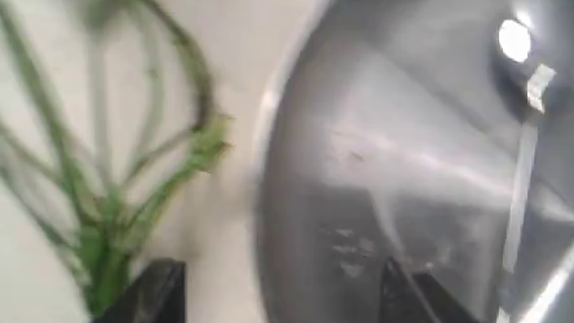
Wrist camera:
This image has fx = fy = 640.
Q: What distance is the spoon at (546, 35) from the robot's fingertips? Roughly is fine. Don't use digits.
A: Seventeen centimetres
